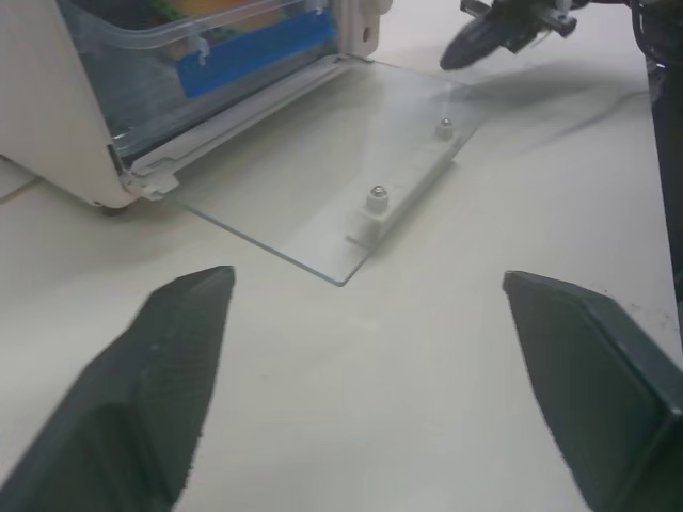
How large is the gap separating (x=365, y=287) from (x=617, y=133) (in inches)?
10.58

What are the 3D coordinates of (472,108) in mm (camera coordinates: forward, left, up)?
(367, -114, 131)

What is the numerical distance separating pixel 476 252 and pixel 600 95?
0.262m

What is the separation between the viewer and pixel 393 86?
40.0cm

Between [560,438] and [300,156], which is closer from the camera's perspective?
[560,438]

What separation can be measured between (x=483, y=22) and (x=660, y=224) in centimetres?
20.8

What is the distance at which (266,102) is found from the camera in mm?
298

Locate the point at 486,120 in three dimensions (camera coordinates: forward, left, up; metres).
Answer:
(0.353, -0.122, 0.117)

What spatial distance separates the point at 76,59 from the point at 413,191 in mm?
191

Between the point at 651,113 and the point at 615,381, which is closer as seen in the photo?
the point at 615,381

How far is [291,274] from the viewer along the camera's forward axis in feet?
0.760

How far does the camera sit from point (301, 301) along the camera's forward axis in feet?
0.717

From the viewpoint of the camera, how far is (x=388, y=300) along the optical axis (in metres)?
0.219

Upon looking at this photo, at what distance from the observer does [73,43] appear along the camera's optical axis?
6.92 inches

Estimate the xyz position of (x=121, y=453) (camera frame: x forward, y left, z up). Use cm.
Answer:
(6.0, 3.2, -2.9)

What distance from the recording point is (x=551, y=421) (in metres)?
0.077

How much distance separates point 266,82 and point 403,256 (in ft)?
0.589

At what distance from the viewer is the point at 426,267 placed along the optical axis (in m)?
0.235

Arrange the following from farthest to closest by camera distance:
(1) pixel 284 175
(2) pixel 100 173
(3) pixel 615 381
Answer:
(1) pixel 284 175 > (2) pixel 100 173 > (3) pixel 615 381

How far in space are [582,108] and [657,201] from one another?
0.131 m

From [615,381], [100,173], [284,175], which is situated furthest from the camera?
[284,175]

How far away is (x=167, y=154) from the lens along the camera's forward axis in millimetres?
240

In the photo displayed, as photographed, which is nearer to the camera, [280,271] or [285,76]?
[280,271]
